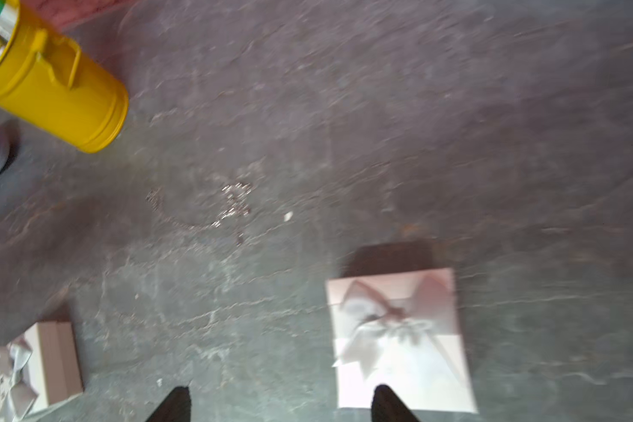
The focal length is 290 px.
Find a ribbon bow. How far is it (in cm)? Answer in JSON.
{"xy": [14, 355], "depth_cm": 27.2}
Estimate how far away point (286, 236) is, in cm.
24.6
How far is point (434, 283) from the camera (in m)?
0.167
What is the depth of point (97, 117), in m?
0.313
